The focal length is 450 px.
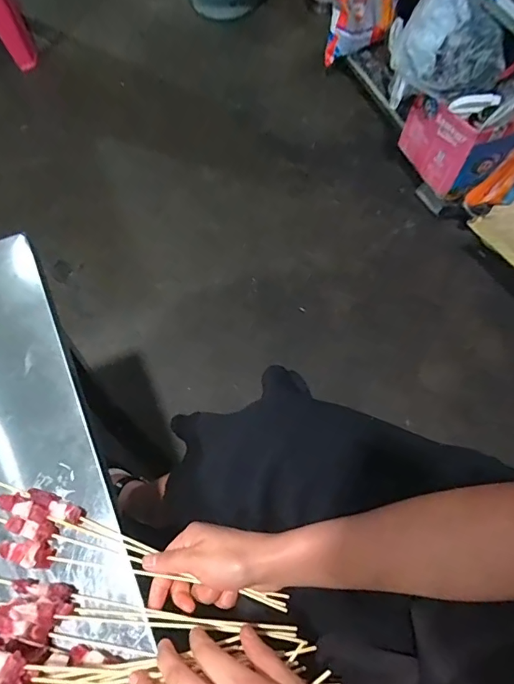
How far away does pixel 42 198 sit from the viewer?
1286 millimetres

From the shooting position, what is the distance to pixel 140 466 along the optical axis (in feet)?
2.980

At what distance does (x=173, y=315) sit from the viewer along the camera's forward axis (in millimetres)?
1087

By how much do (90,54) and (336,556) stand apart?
68.75 inches

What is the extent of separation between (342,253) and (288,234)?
0.491 feet

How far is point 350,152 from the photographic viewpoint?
1368 millimetres

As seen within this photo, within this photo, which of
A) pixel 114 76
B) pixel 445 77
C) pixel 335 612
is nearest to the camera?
pixel 335 612

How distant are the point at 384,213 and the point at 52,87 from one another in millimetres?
1174

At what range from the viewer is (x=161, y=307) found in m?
1.088

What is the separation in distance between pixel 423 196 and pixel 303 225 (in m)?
0.323

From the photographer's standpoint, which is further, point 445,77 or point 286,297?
point 286,297

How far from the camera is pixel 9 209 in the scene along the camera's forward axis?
130.0 cm

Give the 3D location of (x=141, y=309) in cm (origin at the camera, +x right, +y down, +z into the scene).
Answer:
(-28.4, -7.7, 109.5)

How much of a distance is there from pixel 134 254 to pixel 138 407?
530 mm

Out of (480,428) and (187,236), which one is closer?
(480,428)

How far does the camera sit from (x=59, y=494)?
39.9 centimetres

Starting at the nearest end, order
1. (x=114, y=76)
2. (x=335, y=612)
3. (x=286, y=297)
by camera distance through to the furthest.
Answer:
1. (x=335, y=612)
2. (x=286, y=297)
3. (x=114, y=76)

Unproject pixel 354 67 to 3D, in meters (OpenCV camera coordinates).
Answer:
(0.276, -0.799, 1.464)

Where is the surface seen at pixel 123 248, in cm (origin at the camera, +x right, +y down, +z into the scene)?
(-38.6, -26.4, 130.0)

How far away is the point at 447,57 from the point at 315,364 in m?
0.690

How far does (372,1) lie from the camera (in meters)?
1.326

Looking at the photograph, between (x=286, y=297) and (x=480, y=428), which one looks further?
(x=286, y=297)

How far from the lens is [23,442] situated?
421 mm
